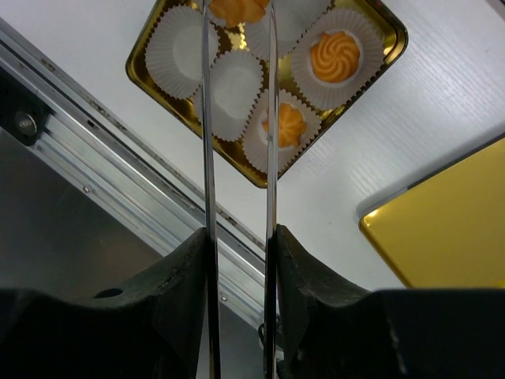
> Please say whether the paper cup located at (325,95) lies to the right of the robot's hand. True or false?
True.
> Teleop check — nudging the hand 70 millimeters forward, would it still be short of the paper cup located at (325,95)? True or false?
True.
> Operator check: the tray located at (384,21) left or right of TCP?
Right.
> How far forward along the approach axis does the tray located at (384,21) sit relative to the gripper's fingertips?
0.153 meters.
